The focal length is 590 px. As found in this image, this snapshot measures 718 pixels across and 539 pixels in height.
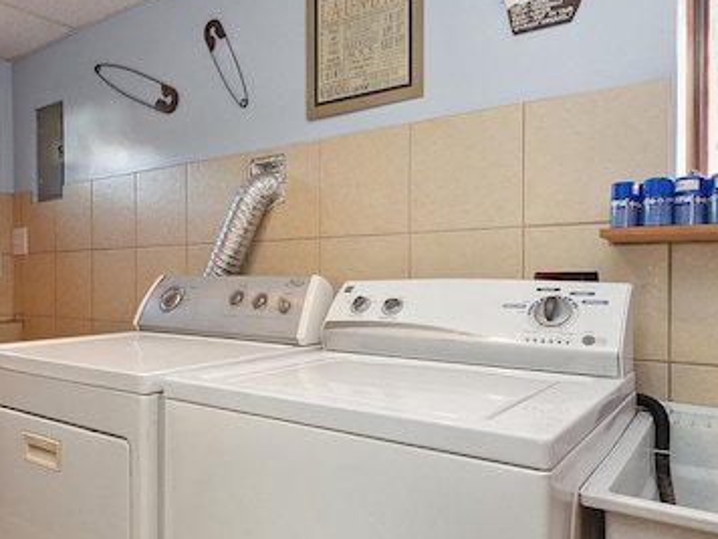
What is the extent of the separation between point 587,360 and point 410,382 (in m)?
0.35

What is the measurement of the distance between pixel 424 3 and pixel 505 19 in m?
0.25

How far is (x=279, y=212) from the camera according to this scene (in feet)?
6.42

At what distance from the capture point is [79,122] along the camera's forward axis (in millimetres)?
2605

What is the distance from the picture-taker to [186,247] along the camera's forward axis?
7.19 feet

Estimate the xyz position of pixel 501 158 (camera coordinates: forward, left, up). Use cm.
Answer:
(155, -36, 28)

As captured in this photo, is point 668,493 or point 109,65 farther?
point 109,65

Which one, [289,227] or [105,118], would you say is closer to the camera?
[289,227]

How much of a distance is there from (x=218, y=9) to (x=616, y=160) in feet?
4.85

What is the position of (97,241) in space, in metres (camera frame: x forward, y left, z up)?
(2.50, 1.16, 0.12)

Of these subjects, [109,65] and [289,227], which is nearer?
[289,227]

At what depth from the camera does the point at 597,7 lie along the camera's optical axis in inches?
56.5

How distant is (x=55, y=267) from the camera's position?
2695mm

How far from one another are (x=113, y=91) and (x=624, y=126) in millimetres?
2016

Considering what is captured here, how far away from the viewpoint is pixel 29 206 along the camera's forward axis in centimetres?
284

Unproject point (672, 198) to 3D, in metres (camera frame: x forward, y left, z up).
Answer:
(1.24, -0.62, 0.14)

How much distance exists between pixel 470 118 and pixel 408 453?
1050 millimetres

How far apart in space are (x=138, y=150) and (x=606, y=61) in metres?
1.76

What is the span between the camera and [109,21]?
248 centimetres

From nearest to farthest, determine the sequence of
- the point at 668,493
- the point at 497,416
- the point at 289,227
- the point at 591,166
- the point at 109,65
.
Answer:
1. the point at 497,416
2. the point at 668,493
3. the point at 591,166
4. the point at 289,227
5. the point at 109,65

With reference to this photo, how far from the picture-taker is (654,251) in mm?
1369

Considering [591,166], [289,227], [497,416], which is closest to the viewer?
[497,416]

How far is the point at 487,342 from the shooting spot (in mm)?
1257
